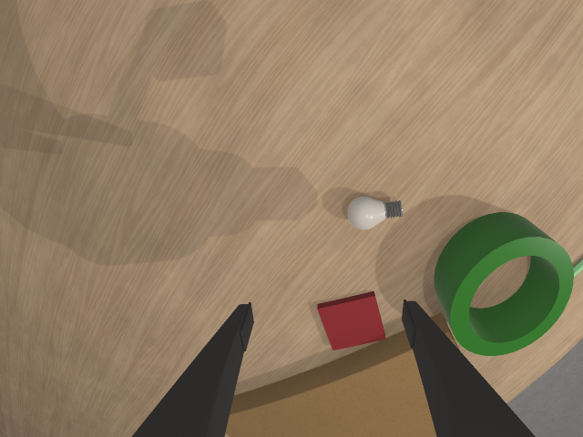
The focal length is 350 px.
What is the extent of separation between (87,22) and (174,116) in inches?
4.61

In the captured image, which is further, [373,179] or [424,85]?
[373,179]

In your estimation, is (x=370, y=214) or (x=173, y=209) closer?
(x=370, y=214)

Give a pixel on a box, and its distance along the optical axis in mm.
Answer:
(343, 397), 276 mm

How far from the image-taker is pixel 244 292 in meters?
0.279

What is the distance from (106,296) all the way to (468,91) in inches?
14.14

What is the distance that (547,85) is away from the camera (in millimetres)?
190

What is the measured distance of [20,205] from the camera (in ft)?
0.924

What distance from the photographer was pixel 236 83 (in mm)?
221

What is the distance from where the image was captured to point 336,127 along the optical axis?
0.224 m

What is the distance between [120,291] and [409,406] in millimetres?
291

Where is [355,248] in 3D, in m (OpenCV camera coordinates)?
(0.048, 0.023, 0.254)

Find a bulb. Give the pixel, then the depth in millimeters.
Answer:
(372, 212), 220 millimeters

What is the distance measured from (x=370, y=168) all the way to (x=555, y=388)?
181.5 centimetres

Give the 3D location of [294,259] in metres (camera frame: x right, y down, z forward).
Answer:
(0.002, 0.032, 0.263)

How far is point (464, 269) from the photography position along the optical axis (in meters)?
0.206

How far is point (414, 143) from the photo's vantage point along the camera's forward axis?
221mm

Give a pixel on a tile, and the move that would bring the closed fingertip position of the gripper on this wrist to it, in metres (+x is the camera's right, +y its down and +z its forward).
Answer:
(352, 320), offset (0.036, 0.051, 0.152)

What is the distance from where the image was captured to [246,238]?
0.262 metres
